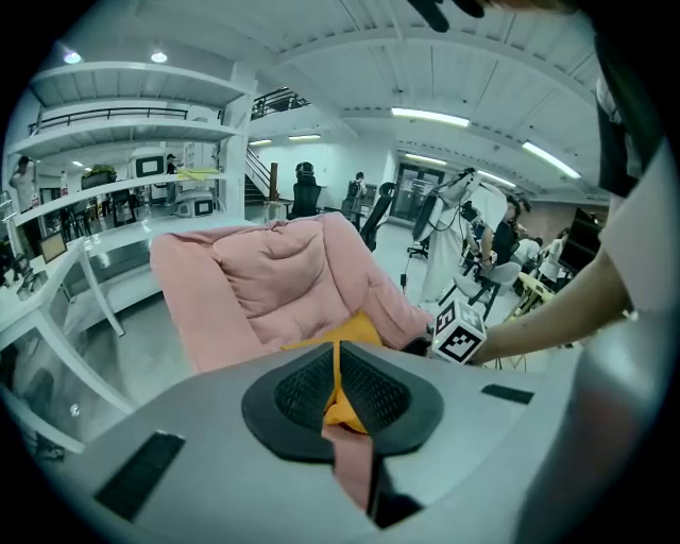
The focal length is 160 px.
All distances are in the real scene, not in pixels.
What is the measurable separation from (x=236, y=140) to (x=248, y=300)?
177.1cm

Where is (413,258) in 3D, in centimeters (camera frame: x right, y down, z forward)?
(148.5, -17.4, 296.7)

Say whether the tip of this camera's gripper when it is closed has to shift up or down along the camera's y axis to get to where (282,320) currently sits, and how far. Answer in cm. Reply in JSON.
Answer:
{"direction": "down", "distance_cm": 9.4}

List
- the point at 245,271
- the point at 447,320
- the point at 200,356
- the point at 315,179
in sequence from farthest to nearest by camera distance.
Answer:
1. the point at 315,179
2. the point at 245,271
3. the point at 447,320
4. the point at 200,356

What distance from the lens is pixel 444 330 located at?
21.9cm

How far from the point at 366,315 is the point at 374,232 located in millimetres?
1228

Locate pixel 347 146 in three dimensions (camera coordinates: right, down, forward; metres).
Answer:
(0.272, -3.299, 3.743)

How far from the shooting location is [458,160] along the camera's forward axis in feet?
11.14

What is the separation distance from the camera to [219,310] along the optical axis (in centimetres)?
23.7

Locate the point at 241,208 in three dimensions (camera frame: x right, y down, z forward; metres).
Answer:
(-1.020, -0.626, 1.503)

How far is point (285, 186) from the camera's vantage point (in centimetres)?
457.5

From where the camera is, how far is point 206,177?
3.122 ft

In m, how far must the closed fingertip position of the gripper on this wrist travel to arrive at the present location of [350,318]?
0.50

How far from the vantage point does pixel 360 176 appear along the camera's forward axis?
330.8 centimetres

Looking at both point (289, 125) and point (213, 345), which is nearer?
point (213, 345)

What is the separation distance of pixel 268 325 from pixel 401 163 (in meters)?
5.61

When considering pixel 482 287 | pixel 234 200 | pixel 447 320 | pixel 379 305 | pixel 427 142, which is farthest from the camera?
pixel 427 142

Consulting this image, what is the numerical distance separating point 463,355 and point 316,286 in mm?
461

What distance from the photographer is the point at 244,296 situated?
0.34 m

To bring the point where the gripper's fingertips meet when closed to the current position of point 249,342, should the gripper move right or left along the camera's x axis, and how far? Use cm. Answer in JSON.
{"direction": "left", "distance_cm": 17.7}

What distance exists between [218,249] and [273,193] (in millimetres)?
4278

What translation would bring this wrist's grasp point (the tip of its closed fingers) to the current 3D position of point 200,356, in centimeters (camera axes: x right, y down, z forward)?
(-20.9, 7.7, 6.4)

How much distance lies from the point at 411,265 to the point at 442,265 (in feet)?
4.98

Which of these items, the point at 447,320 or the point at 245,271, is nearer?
the point at 447,320

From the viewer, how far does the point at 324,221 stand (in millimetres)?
602

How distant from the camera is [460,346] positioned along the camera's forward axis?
0.20m

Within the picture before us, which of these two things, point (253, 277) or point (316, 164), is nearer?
point (253, 277)
